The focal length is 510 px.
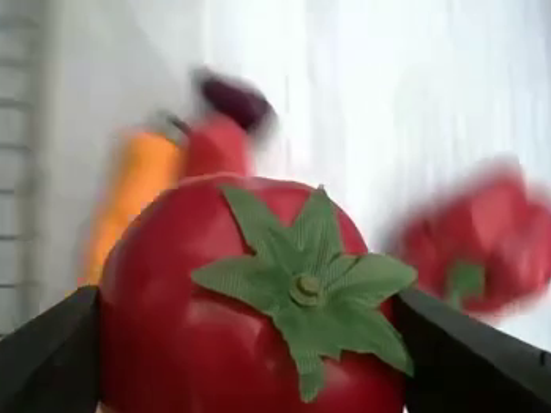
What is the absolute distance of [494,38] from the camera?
366mm

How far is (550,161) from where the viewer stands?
1.146 feet

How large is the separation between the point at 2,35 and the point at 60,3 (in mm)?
44

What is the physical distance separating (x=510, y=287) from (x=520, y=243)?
0.92 inches

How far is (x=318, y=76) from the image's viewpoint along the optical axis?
1.118 feet

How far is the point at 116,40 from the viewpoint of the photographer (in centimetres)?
32.5

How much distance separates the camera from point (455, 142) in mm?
343

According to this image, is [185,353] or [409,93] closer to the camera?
[185,353]

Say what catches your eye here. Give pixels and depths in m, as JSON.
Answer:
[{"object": "red tomato", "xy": [250, 350], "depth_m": 0.080}]

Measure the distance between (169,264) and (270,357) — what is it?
0.076 ft

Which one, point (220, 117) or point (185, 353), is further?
point (220, 117)

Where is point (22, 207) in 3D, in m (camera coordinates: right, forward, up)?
(-0.153, 0.290, 0.000)

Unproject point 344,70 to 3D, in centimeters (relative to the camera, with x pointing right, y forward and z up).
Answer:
(4.3, 34.5, 8.8)

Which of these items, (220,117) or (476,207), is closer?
(476,207)

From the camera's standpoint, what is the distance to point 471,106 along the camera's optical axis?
351 mm

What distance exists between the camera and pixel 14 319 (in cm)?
27.5

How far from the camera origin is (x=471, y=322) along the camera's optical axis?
0.090m
